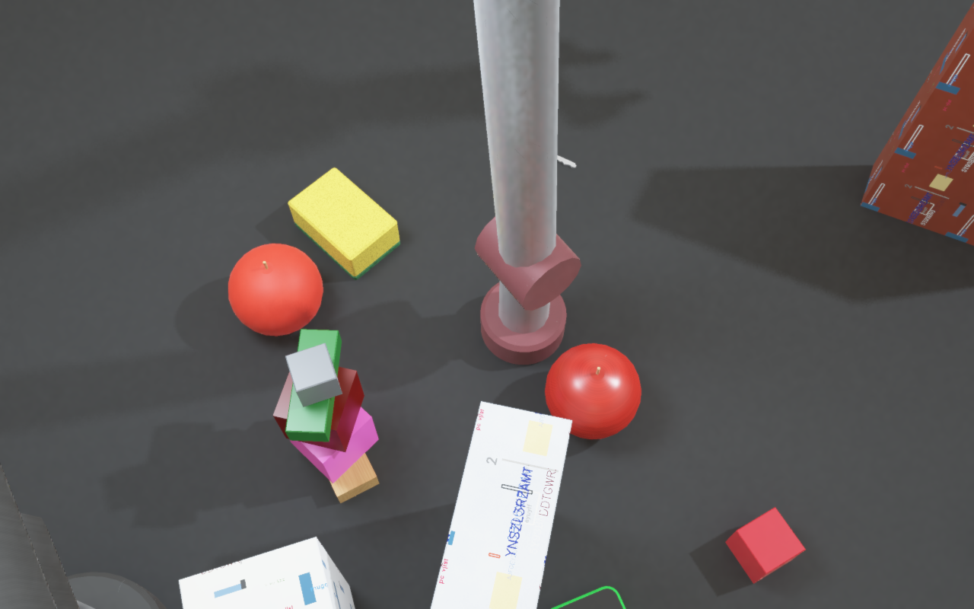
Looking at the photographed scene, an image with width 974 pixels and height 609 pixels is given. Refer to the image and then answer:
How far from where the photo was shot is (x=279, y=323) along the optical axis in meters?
0.80

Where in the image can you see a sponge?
[345,223]

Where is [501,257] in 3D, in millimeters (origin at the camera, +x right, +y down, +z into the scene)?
(11, -37, 713)

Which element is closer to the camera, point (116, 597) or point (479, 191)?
point (116, 597)

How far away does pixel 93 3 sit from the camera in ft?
3.42

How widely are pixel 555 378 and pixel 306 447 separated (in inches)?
8.26

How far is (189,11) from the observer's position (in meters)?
1.04

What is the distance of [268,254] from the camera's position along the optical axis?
0.80 meters

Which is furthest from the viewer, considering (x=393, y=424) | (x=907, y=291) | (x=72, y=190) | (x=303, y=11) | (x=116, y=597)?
(x=303, y=11)

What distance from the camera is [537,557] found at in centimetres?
53.5

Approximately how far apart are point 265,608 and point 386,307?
34.5cm

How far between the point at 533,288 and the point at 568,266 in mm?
35

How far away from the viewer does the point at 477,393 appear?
0.82m

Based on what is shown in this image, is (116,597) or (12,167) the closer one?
(116,597)

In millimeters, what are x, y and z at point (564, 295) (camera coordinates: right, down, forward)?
(74, -8, 862)

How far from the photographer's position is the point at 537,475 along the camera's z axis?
55.9 cm

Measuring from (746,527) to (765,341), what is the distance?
0.635ft

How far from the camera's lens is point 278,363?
830 mm
